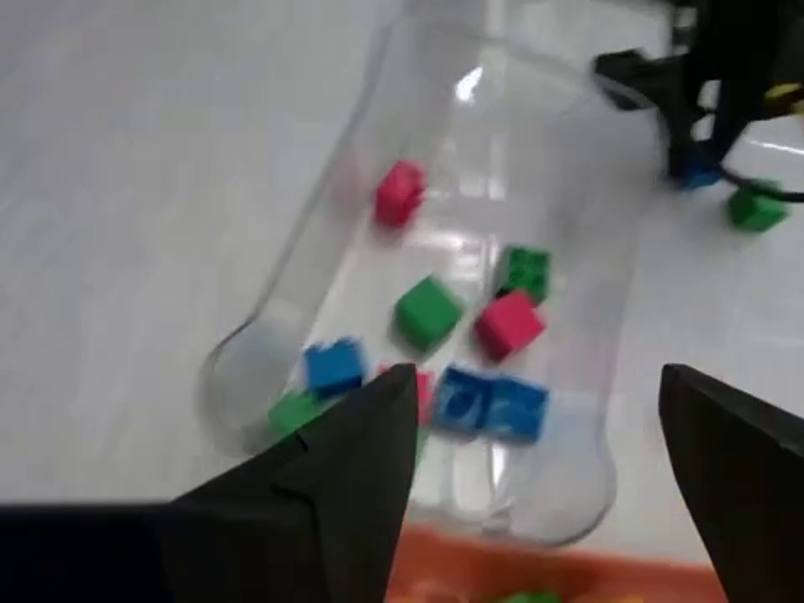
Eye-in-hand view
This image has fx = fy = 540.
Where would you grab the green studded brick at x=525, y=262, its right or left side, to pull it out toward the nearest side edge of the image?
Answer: Right
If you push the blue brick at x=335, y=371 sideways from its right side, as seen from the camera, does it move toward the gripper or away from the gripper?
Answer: Away from the gripper
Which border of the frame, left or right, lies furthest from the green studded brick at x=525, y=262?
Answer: Left
